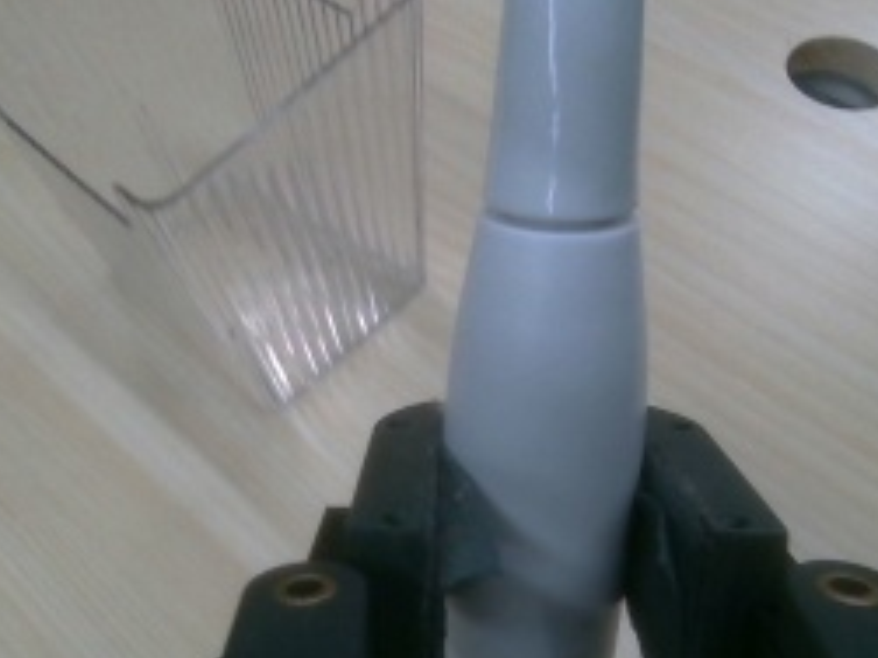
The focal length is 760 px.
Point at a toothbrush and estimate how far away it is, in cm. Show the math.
Location: (547, 383)
Edges: (445, 411), (641, 414)
Size in pixels = sqrt((641 - 445)^2 + (414 - 411)^2) = 196 px
True size: about 2.3 cm
Distance from the camera = focal length * true size / size in pixels = 760 * 2.3 / 196 = 8.9 cm
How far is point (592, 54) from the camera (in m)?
0.074
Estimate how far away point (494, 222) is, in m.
0.082
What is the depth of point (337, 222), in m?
0.216
